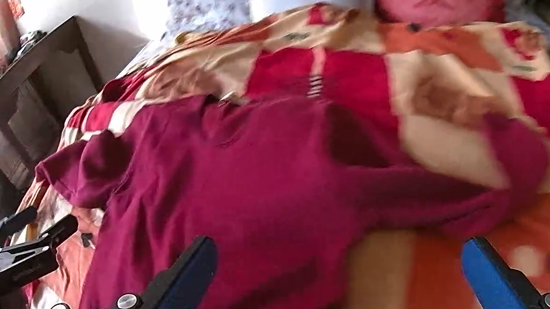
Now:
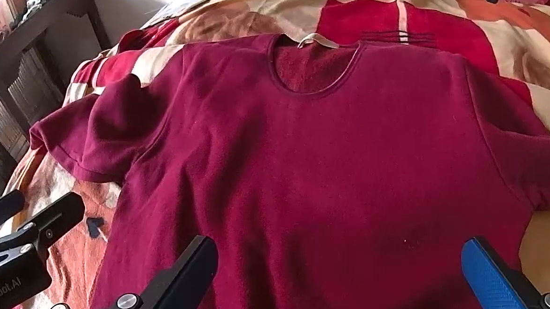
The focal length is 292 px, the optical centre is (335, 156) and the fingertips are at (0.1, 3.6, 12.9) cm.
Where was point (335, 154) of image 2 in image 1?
[230, 189]
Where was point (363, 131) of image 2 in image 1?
[248, 172]
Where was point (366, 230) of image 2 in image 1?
[244, 248]
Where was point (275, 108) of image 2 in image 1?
[198, 155]
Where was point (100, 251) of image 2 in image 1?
[90, 256]
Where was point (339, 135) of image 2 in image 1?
[233, 175]
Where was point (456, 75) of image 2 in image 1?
[317, 122]
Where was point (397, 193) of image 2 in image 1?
[264, 218]
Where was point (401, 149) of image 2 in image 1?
[269, 185]
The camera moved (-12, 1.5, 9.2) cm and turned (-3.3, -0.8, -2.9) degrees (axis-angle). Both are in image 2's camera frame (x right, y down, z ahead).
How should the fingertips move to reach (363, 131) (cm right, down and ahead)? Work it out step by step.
Same point in image 1: (248, 172)
Lens distortion: small
Without the rotation = (248, 172) rotated by (3.3, 0.8, 2.9) degrees = (252, 151)
Disparity in x = 252 - 363 = -111 px
Pixels from centre = 252 - 335 = -83 px
Depth = (focal length * move right - pixels from centre * move ahead) / disparity = (292 * (-12) - (-83) * 9.2) / (-111) = (-3504 - (-763.6)) / (-111) = -2740.4 / (-111) = 24.7 cm
Right of the camera = (x - centre x) * depth / focal length = (363 - 335) * 24.7 / 292 = 2.4 cm
Down from the camera = (y - centre y) * depth / focal length = (131 - 156) * 24.7 / 292 = -2.1 cm
Offset = (right, down, depth) - fingertips = (2.4, -2.1, 24.7) - (0.1, 3.6, 12.9) = (2.3, -5.7, 11.8) cm
Between the fingers? no
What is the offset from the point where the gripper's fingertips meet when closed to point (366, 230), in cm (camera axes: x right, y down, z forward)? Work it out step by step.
Same point in image 1: (244, 248)
Lens distortion: too large to triangulate
Depth ≈ 19.9 cm
Right of the camera ≈ 2.2 cm
Down from the camera ≈ 5.2 cm
Offset = (right, down, depth) - fingertips = (2.2, 5.2, 19.9) - (0.1, 3.6, 12.9) = (2.1, 1.6, 7.0) cm
Between the fingers? no
